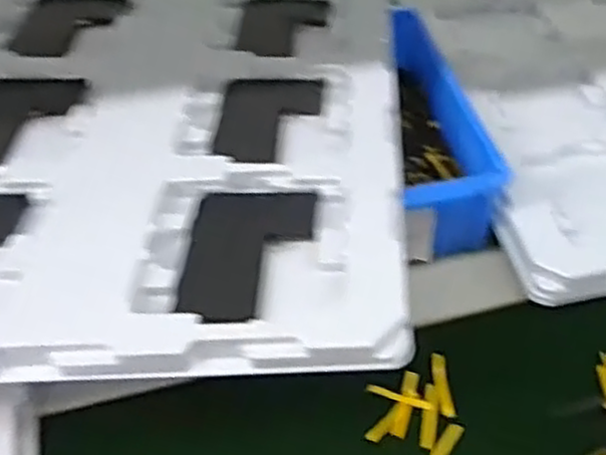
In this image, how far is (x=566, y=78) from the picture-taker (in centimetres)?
50.8

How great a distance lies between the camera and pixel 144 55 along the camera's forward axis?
47.4 cm

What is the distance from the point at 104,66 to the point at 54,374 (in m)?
0.217

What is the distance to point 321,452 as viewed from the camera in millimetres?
352

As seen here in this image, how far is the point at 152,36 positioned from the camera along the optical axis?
49.0 centimetres

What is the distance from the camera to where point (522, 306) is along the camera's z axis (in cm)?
39.8

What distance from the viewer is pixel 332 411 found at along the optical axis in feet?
1.197

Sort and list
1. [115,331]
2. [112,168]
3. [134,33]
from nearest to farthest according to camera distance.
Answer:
[115,331] < [112,168] < [134,33]

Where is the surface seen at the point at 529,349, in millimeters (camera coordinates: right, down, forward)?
(122, 65, 379)

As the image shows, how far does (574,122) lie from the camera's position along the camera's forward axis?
477 mm

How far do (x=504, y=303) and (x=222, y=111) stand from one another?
19.6 centimetres

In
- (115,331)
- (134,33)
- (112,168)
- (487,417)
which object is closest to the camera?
(115,331)

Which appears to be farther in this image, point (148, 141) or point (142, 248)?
point (148, 141)

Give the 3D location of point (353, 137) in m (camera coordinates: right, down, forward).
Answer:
(0.030, -0.051, 0.403)

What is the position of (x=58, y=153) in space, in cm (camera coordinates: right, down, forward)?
(-12.4, -4.1, 41.4)

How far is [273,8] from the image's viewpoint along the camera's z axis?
51.5 centimetres

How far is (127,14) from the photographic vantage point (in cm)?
51.5

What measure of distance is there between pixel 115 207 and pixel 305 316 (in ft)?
0.383

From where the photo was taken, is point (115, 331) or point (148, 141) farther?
point (148, 141)

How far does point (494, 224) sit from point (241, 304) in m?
0.166

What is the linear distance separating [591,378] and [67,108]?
1.069 ft

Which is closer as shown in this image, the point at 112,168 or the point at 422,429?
the point at 422,429

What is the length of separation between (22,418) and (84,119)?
0.522 feet
